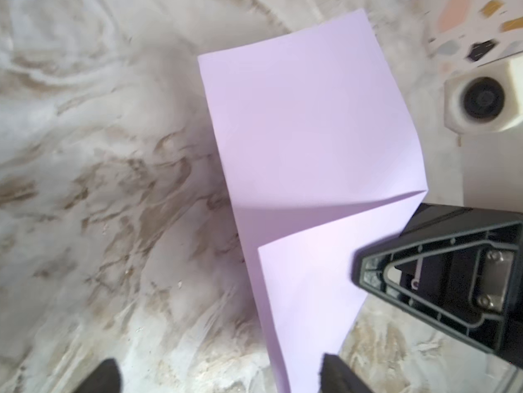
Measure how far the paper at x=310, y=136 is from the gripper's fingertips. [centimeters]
11.0

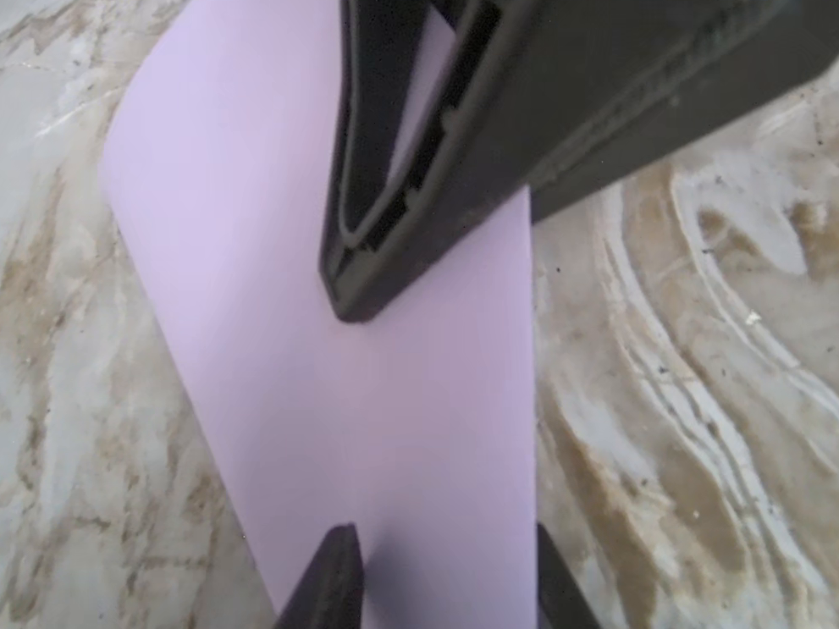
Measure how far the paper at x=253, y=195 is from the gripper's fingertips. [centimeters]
8.6

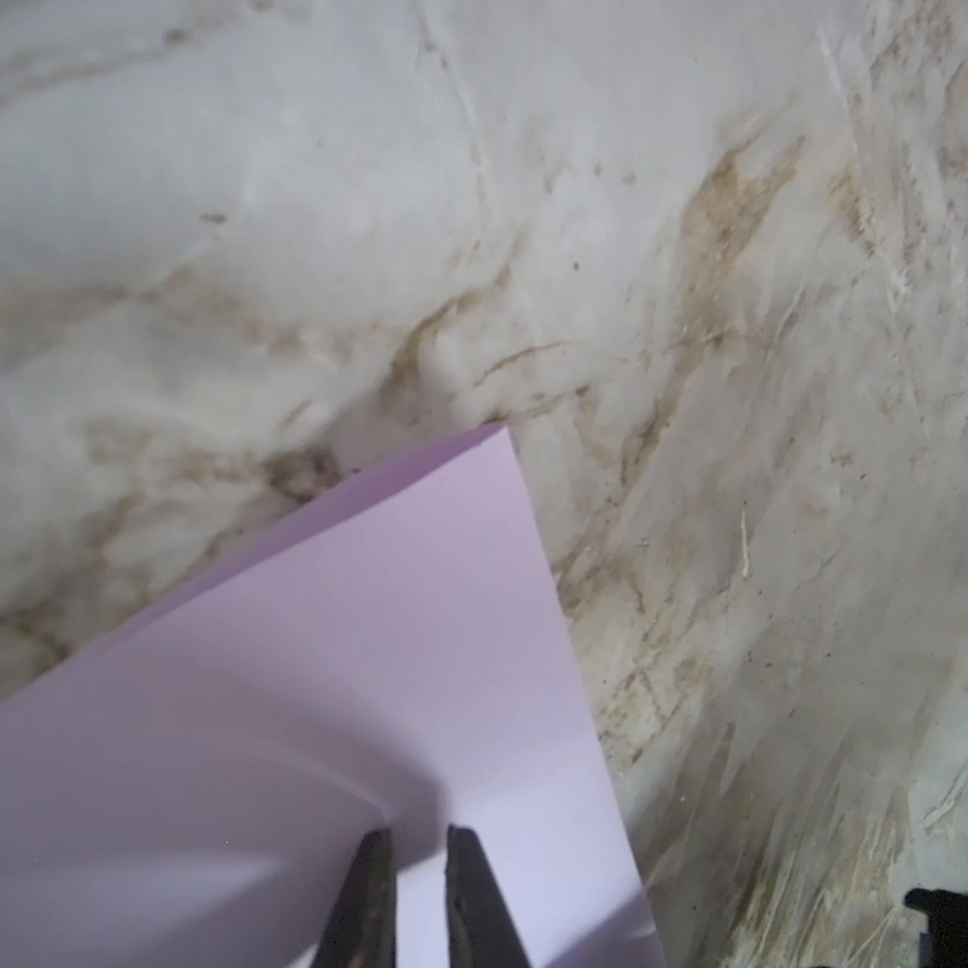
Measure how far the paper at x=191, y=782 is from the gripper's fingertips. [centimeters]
4.1

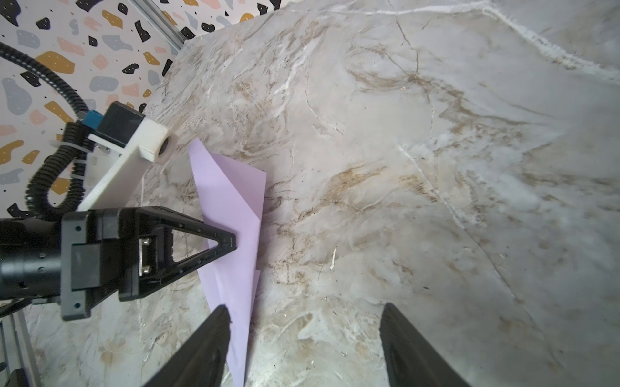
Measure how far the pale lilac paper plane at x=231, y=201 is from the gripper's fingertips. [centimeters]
14.5

